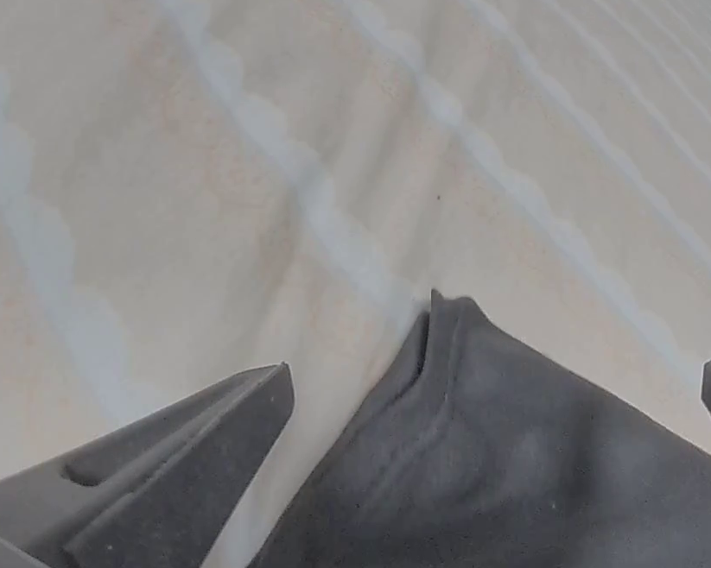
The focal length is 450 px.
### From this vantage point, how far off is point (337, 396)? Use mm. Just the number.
131

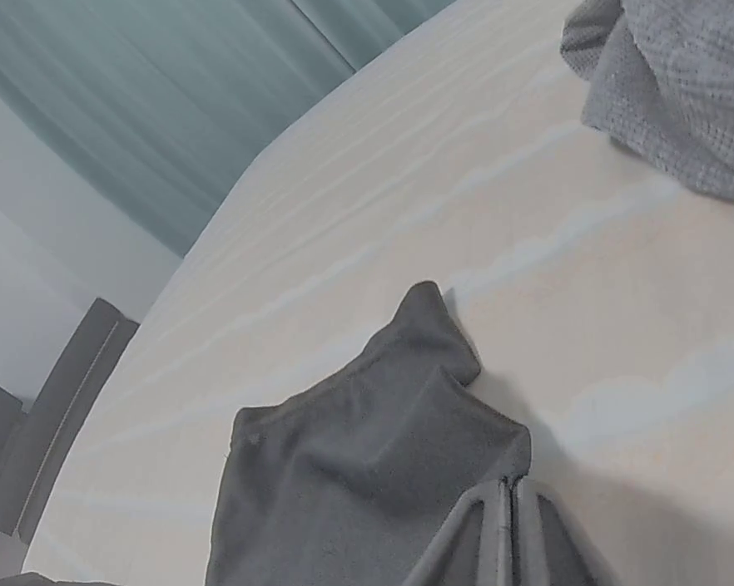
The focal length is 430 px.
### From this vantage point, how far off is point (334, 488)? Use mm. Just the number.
157

